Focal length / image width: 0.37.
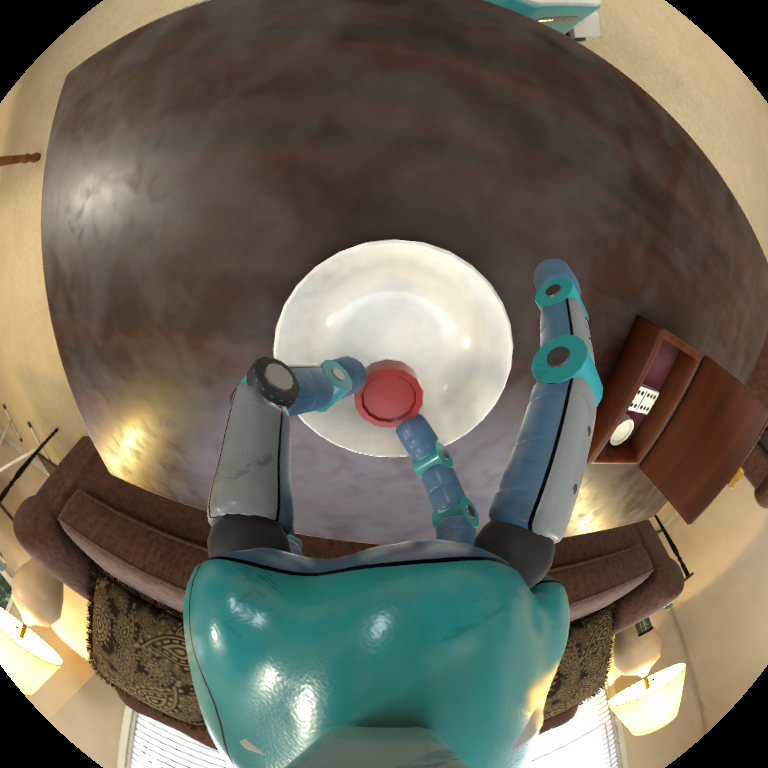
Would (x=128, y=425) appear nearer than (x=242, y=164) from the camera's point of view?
No

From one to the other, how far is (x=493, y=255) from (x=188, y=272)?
0.184 m

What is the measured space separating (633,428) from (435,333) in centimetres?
23.0

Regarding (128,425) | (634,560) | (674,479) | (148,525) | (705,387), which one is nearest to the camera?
(705,387)

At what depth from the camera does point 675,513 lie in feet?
4.300

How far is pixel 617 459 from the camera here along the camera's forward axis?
192mm

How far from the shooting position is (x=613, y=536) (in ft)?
2.297

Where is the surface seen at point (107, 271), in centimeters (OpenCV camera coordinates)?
(-20.8, -8.5, 13.2)

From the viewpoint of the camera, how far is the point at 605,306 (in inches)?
6.03

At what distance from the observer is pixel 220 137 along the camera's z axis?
0.100m

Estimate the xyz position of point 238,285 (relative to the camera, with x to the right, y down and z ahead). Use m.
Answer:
(-0.086, -0.058, 0.148)

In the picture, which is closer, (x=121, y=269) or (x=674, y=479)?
(x=121, y=269)

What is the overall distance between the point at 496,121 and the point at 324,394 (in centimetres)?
16.6

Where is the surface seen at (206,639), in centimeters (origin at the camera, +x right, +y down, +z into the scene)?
(-2.4, 3.5, 2.3)

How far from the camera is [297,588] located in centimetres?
3.0

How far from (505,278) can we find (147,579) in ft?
2.658

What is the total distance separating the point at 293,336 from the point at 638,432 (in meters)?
0.310

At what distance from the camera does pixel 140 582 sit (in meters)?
0.385

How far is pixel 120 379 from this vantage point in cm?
18.0

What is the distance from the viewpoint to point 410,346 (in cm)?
16.4

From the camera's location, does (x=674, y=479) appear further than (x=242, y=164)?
Yes

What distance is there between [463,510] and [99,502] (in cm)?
90.7

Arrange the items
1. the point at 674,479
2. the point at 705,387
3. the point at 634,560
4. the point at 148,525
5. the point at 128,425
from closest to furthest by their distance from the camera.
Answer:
the point at 705,387
the point at 674,479
the point at 128,425
the point at 148,525
the point at 634,560
